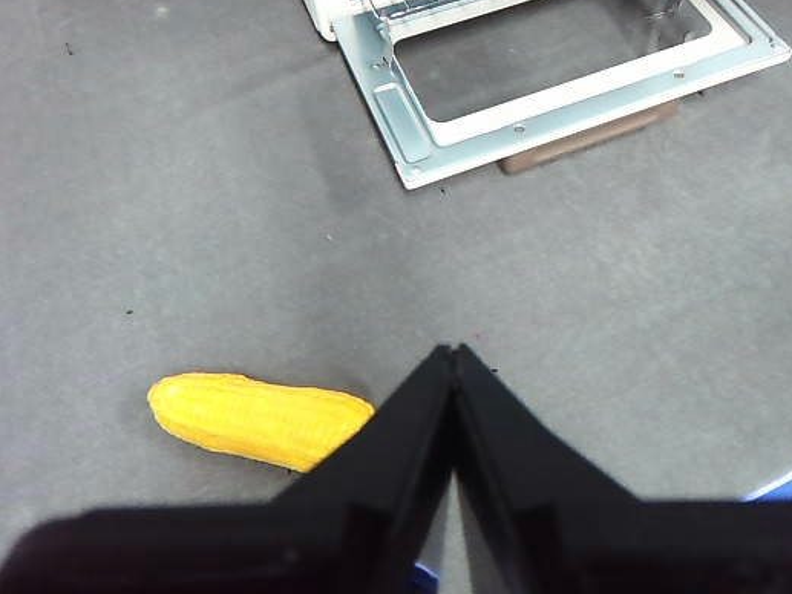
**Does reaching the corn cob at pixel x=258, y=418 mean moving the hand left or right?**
For the corn cob at pixel x=258, y=418, it's left.

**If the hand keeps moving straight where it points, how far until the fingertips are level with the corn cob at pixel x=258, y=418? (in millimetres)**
Approx. 207 millimetres.

